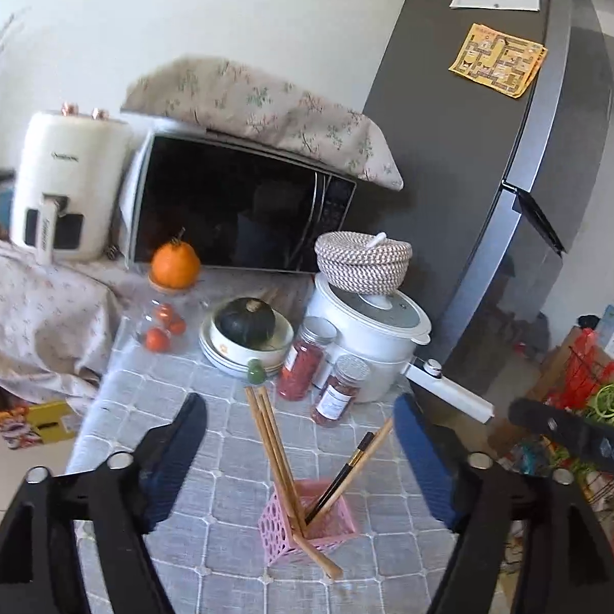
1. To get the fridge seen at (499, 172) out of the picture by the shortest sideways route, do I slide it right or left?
right
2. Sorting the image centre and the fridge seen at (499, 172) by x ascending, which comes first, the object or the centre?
the centre
